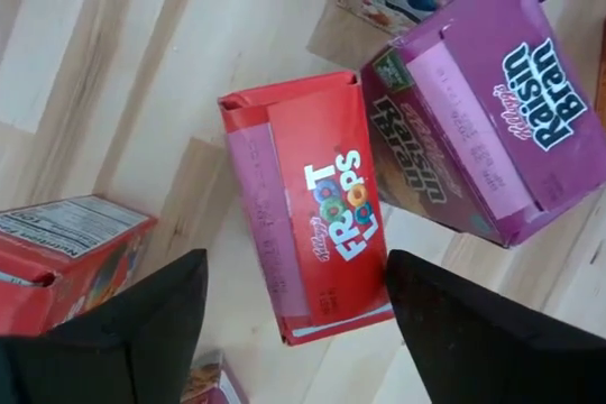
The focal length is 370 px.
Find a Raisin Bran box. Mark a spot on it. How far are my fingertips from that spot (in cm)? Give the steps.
Where the fingertips would meet: pixel (301, 265), depth ≈ 10.9 cm
Raisin Bran box: pixel (492, 112), depth ≈ 10.1 cm
Forward = object depth - fingertip depth = 10.1 - 10.9 = -0.8 cm
Right of the fingertips ≈ 5.3 cm
Down from the fingertips ≈ -4.4 cm
Total distance = sqrt(forward^2 + right^2 + down^2) = sqrt((-0.8)^2 + 5.3^2 + (-4.4)^2) = 6.9 cm
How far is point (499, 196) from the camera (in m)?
0.106
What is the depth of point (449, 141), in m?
0.105
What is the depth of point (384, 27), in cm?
21.3
